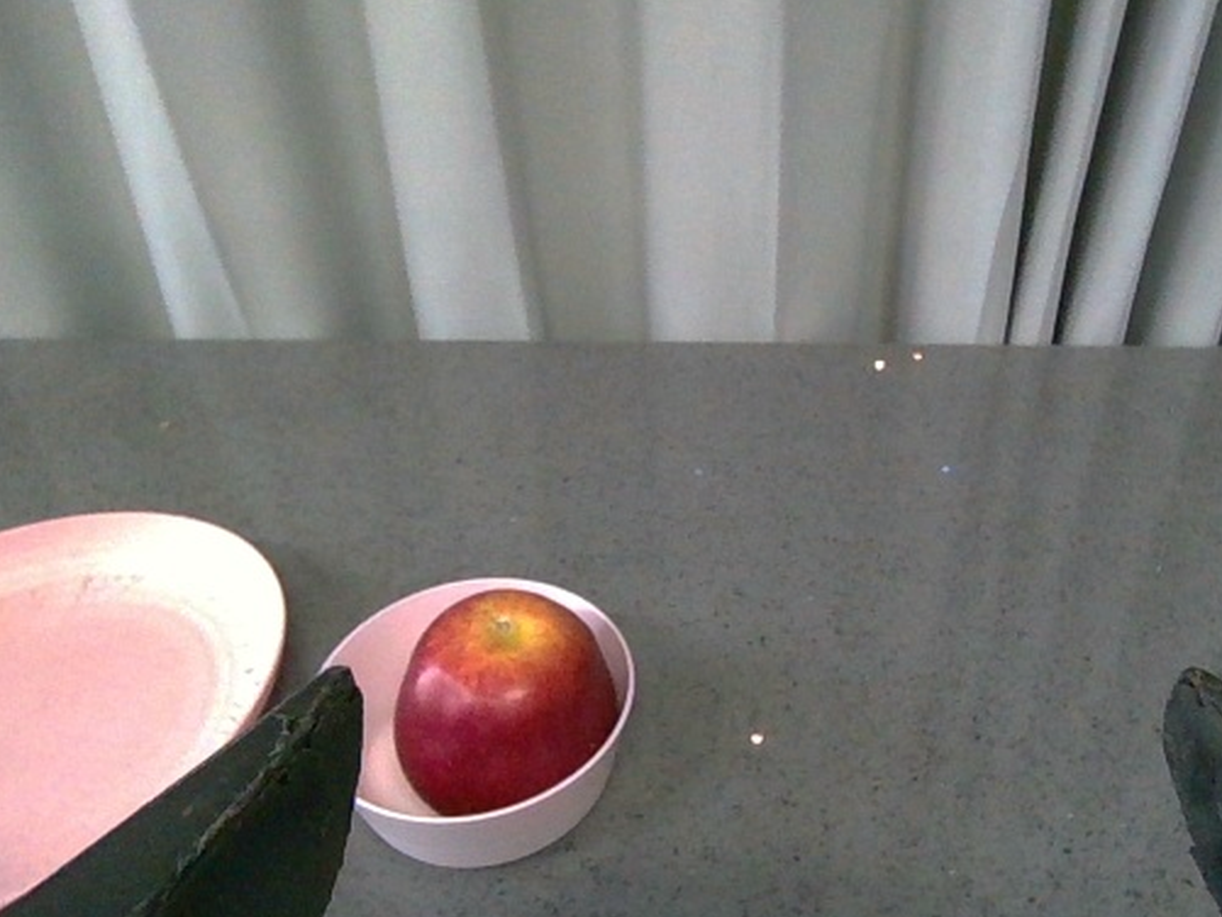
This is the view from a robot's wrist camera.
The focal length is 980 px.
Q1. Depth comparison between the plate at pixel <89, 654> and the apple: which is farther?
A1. The plate.

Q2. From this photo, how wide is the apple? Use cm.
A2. 8.1 cm.

